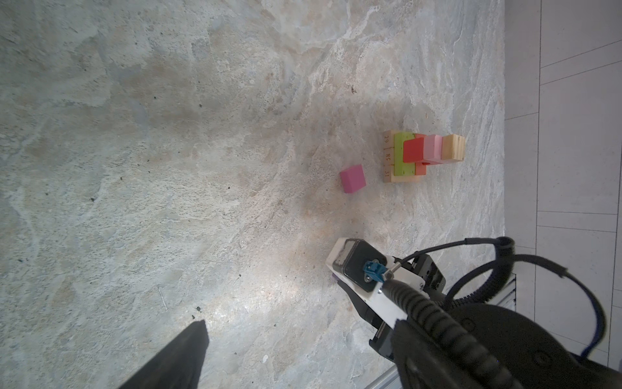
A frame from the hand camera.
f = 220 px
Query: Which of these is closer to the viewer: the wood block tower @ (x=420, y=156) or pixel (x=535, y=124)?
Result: the wood block tower @ (x=420, y=156)
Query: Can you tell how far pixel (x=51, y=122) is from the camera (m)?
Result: about 0.166 m
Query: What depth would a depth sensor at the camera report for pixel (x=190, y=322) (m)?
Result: about 0.221 m
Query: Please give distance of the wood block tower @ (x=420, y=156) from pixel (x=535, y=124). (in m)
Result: about 0.523 m
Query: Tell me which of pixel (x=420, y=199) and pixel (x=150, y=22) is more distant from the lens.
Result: pixel (x=420, y=199)
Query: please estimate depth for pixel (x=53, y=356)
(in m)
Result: about 0.173 m
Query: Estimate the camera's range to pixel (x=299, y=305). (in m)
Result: about 0.283 m
